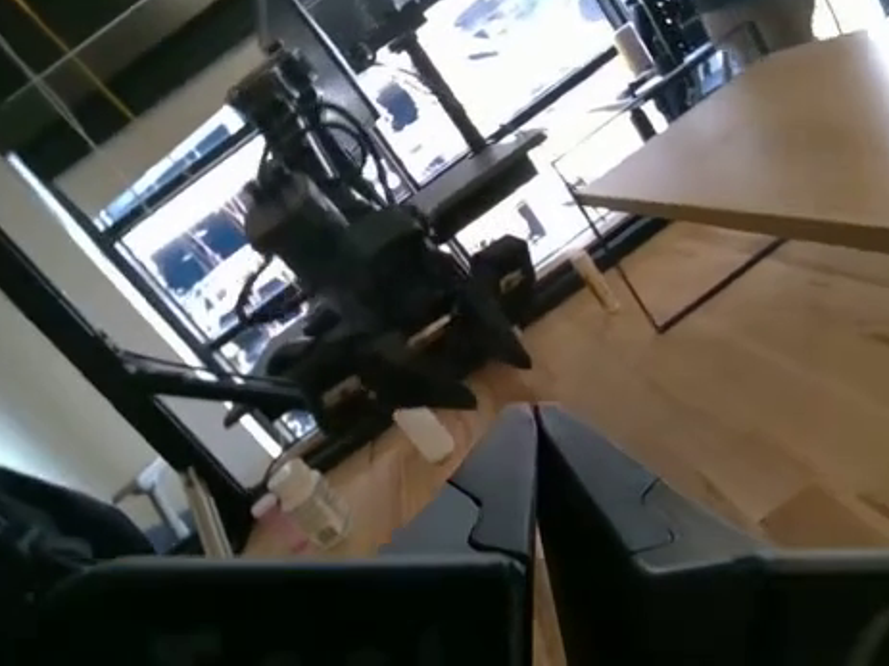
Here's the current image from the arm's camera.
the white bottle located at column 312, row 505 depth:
57.8 centimeters
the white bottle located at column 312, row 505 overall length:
8.7 centimeters
